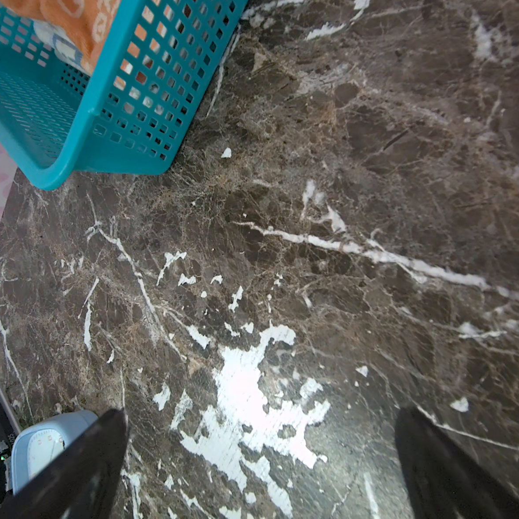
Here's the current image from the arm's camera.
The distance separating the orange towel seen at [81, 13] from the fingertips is 36.7 cm.
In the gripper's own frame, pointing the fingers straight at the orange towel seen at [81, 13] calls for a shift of 16.6 cm to the left and 15.5 cm up.
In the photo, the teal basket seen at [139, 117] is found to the left of the gripper.
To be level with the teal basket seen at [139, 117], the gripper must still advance 18.3 cm.
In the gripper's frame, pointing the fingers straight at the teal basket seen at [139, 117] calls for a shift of 8.8 cm to the left and 7.5 cm up.
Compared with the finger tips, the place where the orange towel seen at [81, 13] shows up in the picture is higher.
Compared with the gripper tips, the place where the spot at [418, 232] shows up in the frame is higher.
